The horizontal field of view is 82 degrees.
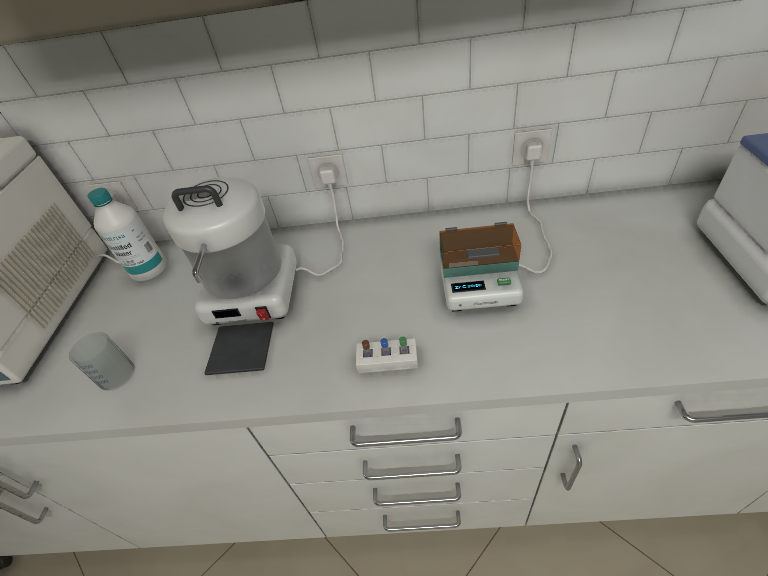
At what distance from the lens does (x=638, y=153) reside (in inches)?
40.87

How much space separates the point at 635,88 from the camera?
92.8 cm

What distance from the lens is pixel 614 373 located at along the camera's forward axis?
75.6cm

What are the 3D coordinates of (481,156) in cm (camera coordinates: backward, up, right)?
(-103.4, 31.0, 23.0)

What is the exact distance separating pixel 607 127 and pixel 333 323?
0.75 meters

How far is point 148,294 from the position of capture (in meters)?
1.05

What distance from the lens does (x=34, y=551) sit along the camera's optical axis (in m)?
1.39

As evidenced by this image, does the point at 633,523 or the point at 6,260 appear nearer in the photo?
the point at 6,260

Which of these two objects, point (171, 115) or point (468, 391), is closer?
point (468, 391)

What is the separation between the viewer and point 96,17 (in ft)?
2.69

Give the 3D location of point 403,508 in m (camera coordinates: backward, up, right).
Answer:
(-1.175, -0.591, 0.052)

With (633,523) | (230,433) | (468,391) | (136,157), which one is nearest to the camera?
(468,391)

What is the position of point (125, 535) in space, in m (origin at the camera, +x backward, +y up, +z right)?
(-1.293, -0.730, -0.763)

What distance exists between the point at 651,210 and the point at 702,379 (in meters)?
0.47

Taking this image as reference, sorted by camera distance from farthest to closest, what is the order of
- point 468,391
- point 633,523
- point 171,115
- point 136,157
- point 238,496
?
1. point 633,523
2. point 238,496
3. point 136,157
4. point 171,115
5. point 468,391

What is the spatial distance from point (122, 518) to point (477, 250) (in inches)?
46.49

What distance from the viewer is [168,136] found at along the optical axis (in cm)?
98.4

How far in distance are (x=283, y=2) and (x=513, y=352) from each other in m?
0.77

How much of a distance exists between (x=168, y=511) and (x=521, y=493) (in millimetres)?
921

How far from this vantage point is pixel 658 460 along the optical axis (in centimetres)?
98.4

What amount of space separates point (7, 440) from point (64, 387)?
4.80 inches

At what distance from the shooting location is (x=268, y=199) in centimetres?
110.8

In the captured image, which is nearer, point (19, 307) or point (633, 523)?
point (19, 307)
